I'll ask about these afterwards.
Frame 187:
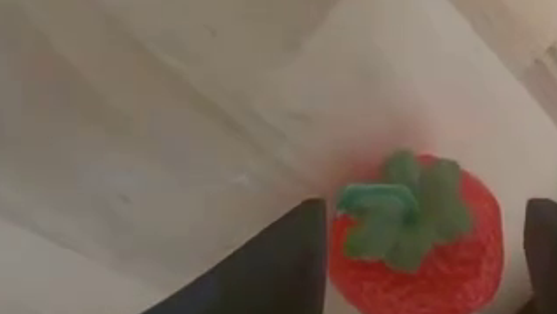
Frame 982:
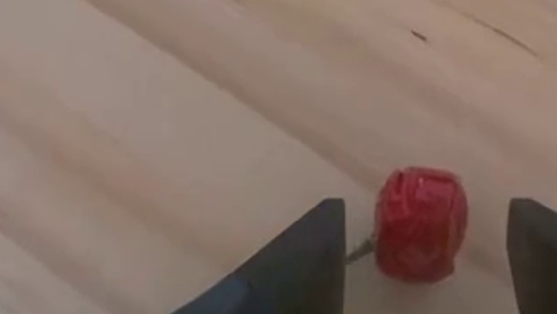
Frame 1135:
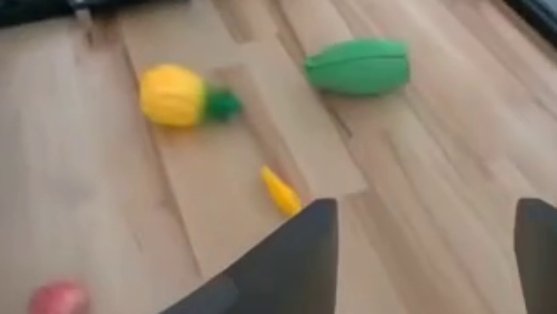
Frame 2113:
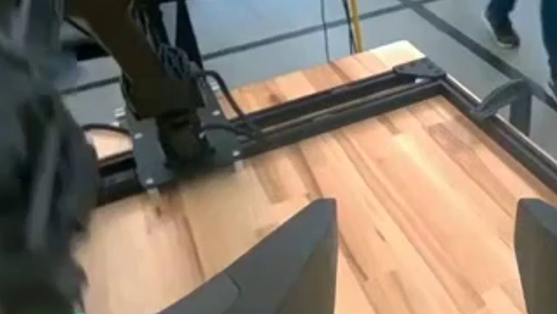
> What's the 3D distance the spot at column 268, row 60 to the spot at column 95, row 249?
~85.2 inches
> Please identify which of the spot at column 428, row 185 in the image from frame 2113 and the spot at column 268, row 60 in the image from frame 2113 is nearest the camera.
The spot at column 428, row 185 in the image from frame 2113 is closer to the camera.
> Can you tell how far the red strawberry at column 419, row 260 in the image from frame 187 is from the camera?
Roughly 4.4 inches from the viewpoint.
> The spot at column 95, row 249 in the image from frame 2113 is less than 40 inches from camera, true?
Yes
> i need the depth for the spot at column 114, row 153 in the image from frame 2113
Estimated at 31.9 inches.
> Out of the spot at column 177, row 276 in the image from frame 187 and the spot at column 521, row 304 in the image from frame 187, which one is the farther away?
The spot at column 521, row 304 in the image from frame 187, by depth.
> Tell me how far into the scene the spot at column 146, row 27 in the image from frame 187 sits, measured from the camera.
I'd estimate 4.3 inches.
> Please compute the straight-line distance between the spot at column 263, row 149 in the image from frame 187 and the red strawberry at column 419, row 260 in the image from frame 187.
Looks like 1.6 inches.
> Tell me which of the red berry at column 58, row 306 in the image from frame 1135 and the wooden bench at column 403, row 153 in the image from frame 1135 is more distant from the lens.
I'd go with the wooden bench.
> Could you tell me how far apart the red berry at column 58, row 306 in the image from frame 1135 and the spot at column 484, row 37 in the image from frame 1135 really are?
Best guess: 17.1 inches.
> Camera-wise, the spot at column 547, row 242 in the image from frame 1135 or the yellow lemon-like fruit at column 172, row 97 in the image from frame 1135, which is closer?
The spot at column 547, row 242 in the image from frame 1135.
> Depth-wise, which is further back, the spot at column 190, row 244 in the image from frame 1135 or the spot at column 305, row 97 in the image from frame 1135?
The spot at column 305, row 97 in the image from frame 1135, I'd say.
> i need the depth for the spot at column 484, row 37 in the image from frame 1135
Roughly 21.6 inches from the viewpoint.
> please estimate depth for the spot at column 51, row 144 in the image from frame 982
6.0 inches or so.
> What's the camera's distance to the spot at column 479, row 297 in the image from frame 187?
4.5 inches.
